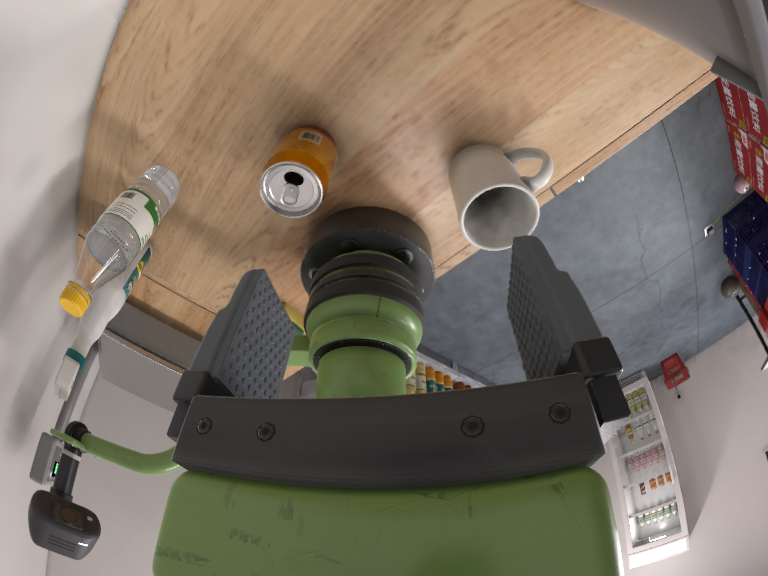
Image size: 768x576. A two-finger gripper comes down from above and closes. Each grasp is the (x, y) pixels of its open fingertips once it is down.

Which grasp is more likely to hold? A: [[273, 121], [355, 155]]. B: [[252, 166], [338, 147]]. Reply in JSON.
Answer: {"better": "B", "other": "slips"}

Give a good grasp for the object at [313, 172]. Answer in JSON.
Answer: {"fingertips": [[258, 155], [338, 190]]}

